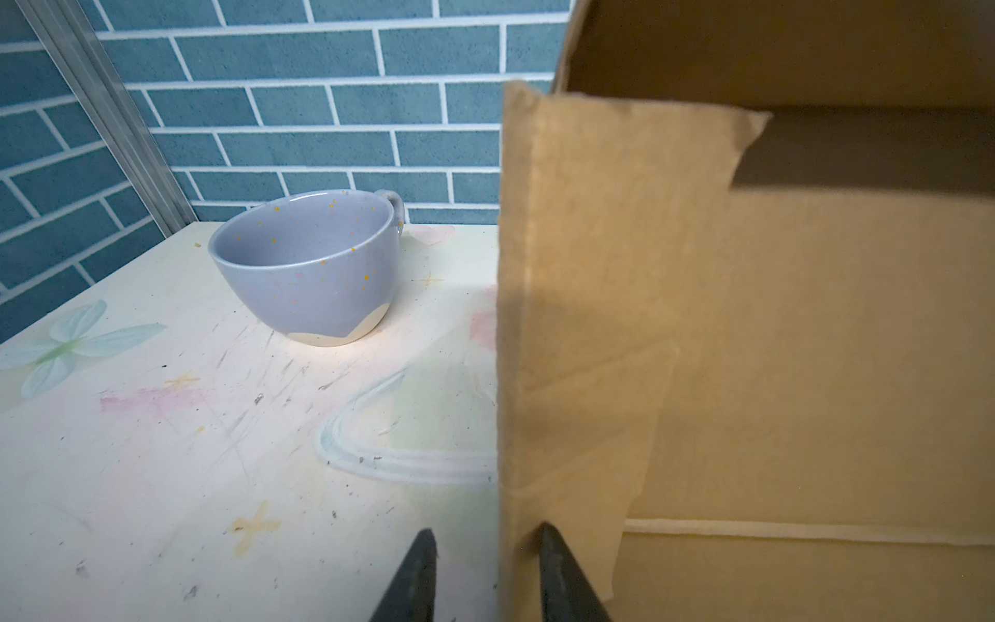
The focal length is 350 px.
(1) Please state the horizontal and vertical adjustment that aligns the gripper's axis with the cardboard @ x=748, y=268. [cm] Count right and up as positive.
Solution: [7.3, 5.9]
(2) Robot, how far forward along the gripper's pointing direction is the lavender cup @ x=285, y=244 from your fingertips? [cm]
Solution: 22.6
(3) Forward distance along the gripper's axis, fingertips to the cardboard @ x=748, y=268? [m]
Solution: 0.032
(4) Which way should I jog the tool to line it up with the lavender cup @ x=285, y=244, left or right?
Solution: left
